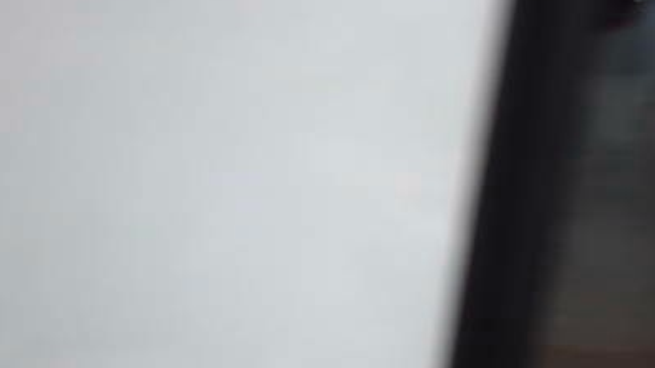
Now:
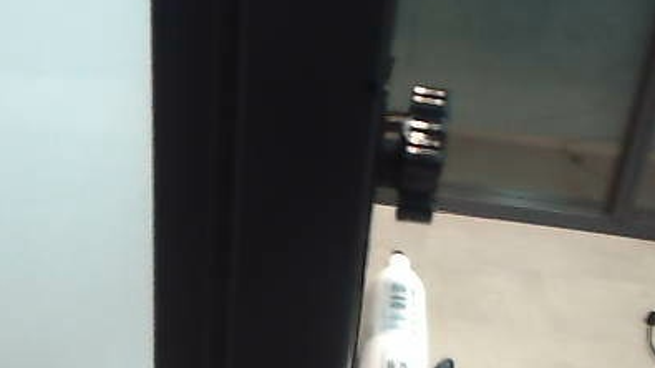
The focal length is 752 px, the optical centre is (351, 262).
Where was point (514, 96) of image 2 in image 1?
hidden
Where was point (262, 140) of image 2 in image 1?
out of view
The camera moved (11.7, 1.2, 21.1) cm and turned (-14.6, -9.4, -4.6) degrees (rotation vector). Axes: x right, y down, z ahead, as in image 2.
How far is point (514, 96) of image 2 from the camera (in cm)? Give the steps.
In image 1: hidden, so can't triangulate
Depth ≈ 215.0 cm
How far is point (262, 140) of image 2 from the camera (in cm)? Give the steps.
In image 1: out of view, so can't triangulate
Depth ≈ 10.5 cm
